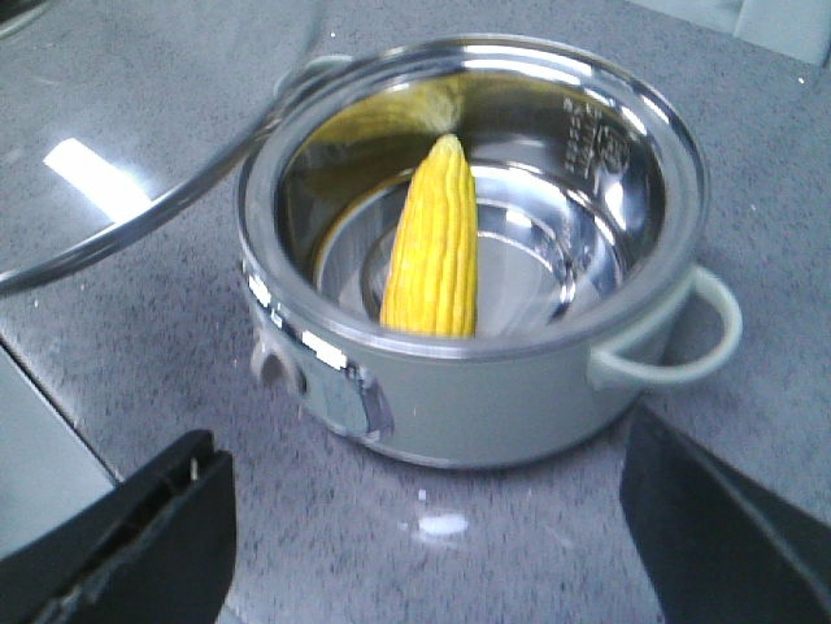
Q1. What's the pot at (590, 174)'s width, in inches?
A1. 8.7 in.

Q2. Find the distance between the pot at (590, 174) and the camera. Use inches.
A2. 15.5 in.

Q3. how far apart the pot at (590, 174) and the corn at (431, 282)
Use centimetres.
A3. 13.2 cm.

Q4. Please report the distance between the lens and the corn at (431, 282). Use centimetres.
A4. 33.9 cm.

